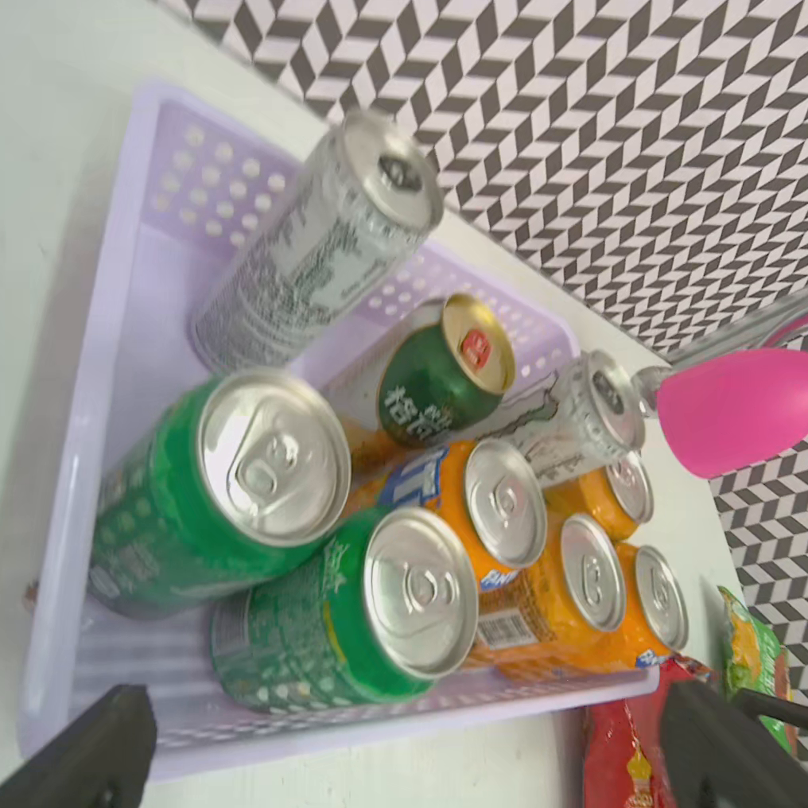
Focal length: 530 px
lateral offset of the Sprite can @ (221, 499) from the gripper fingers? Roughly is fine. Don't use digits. Left: four centimetres
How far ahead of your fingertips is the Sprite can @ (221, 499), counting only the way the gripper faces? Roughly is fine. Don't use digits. Six centimetres
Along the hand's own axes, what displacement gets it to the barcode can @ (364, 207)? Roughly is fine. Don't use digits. Left: zero centimetres; up: five centimetres; forward: fifteen centimetres
